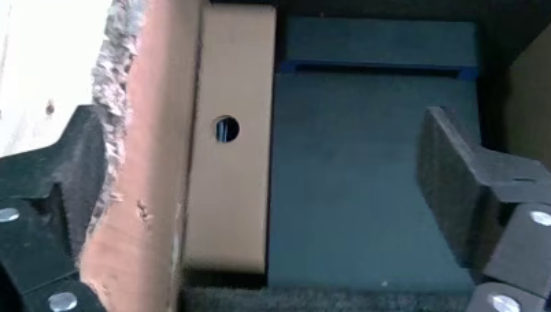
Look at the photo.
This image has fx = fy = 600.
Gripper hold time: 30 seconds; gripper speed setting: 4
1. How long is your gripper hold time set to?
The gripper hold time is set to 30 seconds.
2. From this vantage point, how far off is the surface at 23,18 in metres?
1.11
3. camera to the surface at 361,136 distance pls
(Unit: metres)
0.47
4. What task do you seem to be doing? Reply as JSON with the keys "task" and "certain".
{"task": "possibly reaching for one of the box-like objects between the gripper jaws", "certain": false}
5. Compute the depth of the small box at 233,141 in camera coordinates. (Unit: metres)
0.42
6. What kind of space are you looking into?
A dark, recessed space
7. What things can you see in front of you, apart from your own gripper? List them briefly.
Tan box-like object, dark blue-grey object, rough-edged brown surface
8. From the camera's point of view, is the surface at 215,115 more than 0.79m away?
No.
